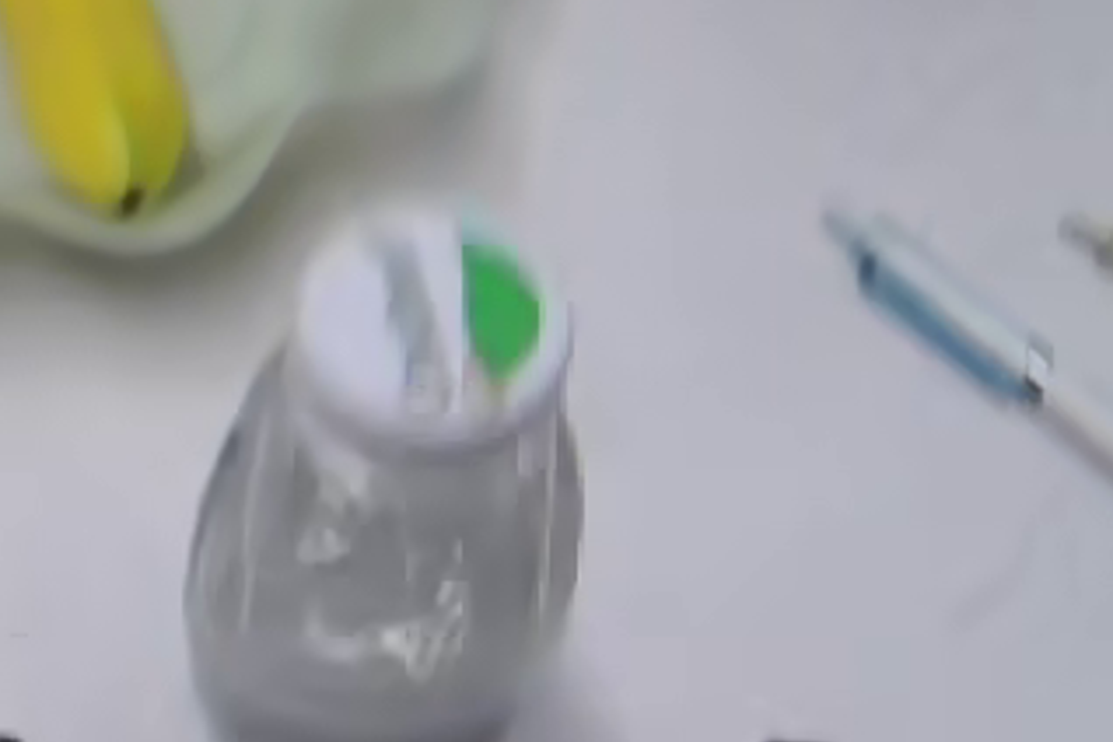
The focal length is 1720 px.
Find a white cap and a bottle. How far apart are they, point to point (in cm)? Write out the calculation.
White cap: at (432, 337), depth ≈ 18.5 cm
Bottle: at (393, 505), depth ≈ 20.1 cm
Gap in the image plane ≈ 1.9 cm
Depth gap = 20.1 - 18.5 = 1.6 cm
Total distance = √(gap in the image plane² + depth gap²) = √(1.9² + 1.6²) = 2.5 cm
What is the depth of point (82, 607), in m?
0.35
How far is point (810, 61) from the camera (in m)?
0.41
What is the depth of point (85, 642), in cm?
34.4
